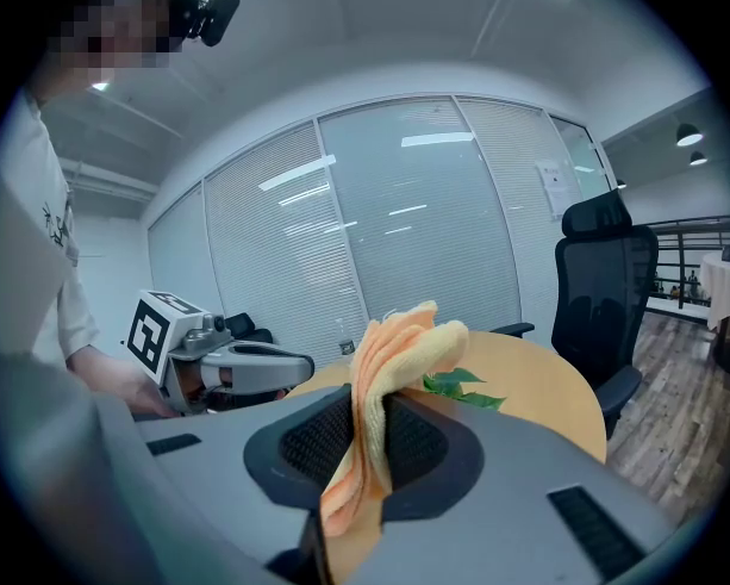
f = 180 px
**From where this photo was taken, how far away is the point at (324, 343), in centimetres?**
118.6 centimetres

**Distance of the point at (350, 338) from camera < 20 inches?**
No

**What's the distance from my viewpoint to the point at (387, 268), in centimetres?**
111.4 centimetres

